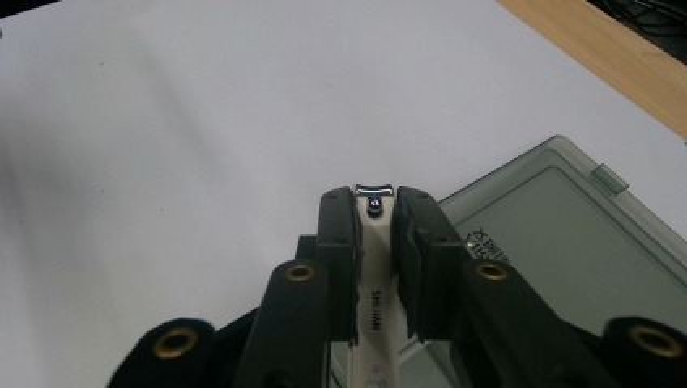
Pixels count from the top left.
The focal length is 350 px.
Work out how far the point at (391, 102) is from the nail clipper at (375, 308). Measure in centimetres. Roughly is fine. Leave out the unit.

20

How far does the nail clipper at (375, 308) lie from the point of view of this shot, in centimetres? Roughly is fine. Leave out the unit.

9

What is the distance between the camera and the point at (475, 70), in centimetres? Roughly is fine. Leave out the unit.

28

Work out whether the point at (219, 270) or the point at (391, 102) is the more distant one.

point at (391, 102)

Seen from the camera, which is farther off, the point at (243, 88) or the point at (173, 305)?

point at (243, 88)

In this photo, does the point at (477, 188) lie less than 50 centimeters from the point the shot was taken from? Answer yes or no.

Yes.

